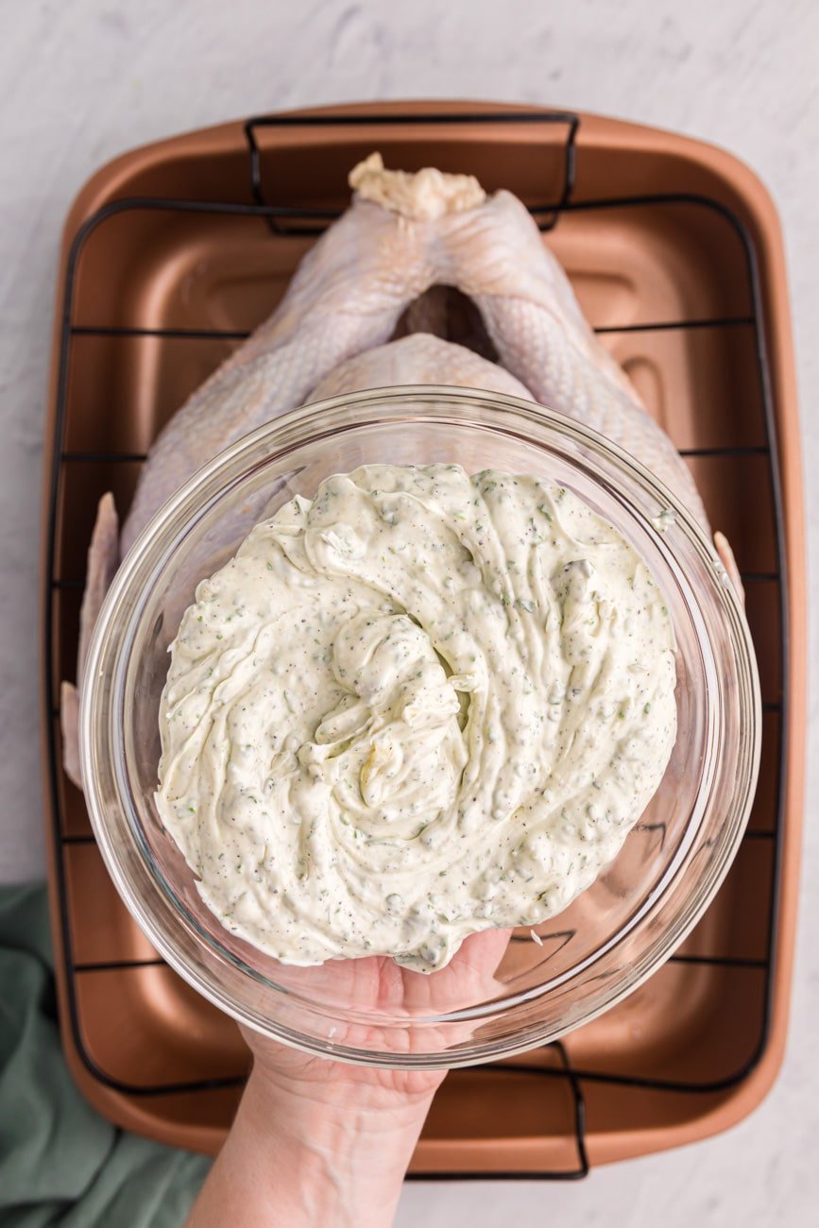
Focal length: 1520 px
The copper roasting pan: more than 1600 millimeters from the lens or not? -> no
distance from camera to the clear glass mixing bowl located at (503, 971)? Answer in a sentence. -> In this image, the depth of the clear glass mixing bowl located at (503, 971) is roughly 509 millimeters.
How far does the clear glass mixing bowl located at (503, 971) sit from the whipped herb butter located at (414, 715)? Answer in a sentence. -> A straight line from the whipped herb butter located at (414, 715) to the clear glass mixing bowl located at (503, 971) would be 127 millimeters long.
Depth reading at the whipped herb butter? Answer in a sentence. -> The estimated depth of the whipped herb butter from the camera is 426 millimeters.
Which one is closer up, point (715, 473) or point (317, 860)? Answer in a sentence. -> Of the two, point (715, 473) and point (317, 860), the one nearest the camera is point (317, 860).
